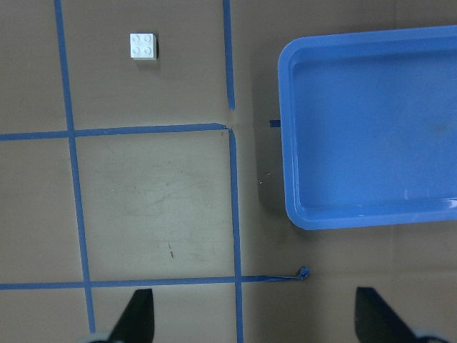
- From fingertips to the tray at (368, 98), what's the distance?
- 40.4 cm.
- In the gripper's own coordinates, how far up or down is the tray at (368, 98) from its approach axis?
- Up 13.1 cm.
